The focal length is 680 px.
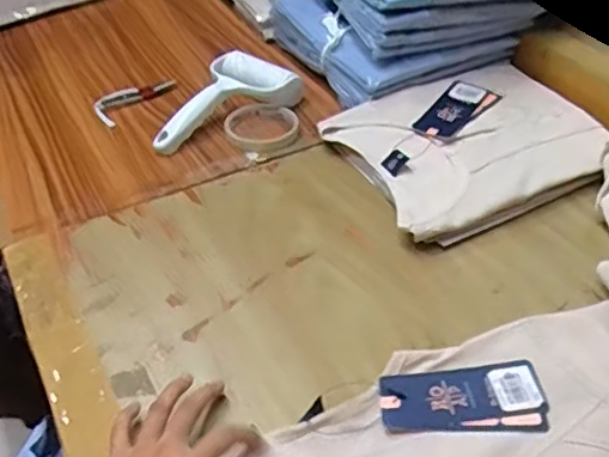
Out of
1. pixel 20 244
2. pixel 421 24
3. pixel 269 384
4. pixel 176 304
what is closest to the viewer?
pixel 269 384

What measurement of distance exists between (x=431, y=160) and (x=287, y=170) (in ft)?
0.49

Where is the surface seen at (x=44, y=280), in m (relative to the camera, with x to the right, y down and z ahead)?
(-0.232, 0.046, 0.604)

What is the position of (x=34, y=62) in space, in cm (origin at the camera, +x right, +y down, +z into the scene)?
(-37.5, -23.0, 94.2)

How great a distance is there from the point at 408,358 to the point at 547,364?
0.11m

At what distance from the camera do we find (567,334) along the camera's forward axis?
53.9 cm

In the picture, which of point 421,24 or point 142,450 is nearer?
point 142,450

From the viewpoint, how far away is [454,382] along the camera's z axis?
0.51 metres

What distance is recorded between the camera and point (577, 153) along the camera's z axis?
674 millimetres

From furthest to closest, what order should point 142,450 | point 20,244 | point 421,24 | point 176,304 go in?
point 421,24 > point 20,244 > point 176,304 > point 142,450

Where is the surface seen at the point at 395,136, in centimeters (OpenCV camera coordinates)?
(9.5, -9.5, 70.5)

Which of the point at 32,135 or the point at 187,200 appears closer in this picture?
the point at 187,200

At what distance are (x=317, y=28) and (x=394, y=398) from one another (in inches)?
19.96

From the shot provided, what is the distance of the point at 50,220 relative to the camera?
2.214ft

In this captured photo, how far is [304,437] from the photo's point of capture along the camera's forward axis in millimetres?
481

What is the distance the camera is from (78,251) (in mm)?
632

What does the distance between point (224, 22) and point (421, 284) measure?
1.982ft

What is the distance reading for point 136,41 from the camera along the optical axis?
100.5cm

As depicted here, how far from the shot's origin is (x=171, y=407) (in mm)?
471

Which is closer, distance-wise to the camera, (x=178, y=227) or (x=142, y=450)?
(x=142, y=450)

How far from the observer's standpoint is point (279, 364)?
1.765ft

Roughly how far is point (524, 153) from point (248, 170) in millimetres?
285

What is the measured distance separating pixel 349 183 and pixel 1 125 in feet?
1.45
